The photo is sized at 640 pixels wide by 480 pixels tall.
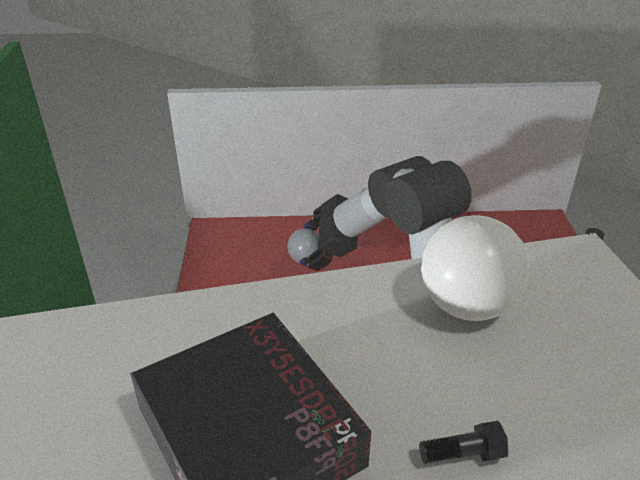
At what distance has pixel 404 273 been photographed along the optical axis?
15.21 inches

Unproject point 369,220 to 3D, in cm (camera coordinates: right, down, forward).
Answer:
(8.0, -3.1, 103.1)

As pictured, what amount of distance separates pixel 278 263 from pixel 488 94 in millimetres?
562

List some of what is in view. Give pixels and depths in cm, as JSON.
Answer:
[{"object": "box", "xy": [250, 410], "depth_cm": 27.3}]

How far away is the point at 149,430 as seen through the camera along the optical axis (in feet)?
0.97

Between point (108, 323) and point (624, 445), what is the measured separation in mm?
267

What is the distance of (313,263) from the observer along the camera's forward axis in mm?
1122

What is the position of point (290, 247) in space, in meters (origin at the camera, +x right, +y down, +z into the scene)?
(-0.054, 0.014, 1.174)

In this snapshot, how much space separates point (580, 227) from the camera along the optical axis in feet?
8.96

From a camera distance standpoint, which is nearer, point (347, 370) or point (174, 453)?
point (174, 453)

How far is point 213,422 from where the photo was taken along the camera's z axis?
26.8cm

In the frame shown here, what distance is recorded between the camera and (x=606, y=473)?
0.28 metres

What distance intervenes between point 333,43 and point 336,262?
7.902ft

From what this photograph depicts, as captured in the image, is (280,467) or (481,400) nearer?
(280,467)

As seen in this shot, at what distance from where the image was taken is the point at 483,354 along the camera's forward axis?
0.34 meters

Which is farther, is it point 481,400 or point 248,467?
point 481,400

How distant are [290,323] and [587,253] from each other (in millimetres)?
194

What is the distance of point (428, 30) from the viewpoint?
3.14 meters
